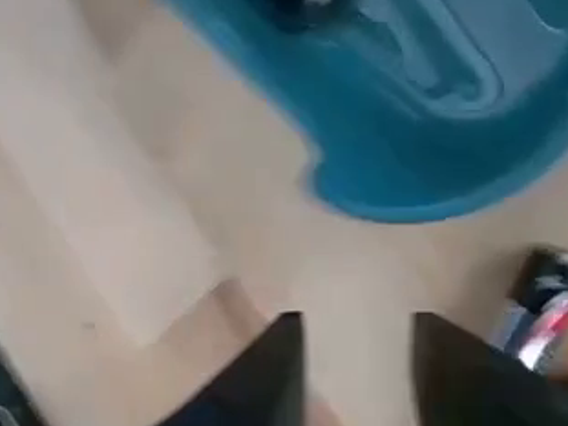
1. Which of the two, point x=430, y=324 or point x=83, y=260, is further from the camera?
point x=83, y=260
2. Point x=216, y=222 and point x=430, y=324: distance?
~8.2 cm
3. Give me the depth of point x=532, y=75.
~12.6 cm
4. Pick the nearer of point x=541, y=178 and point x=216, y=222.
point x=541, y=178
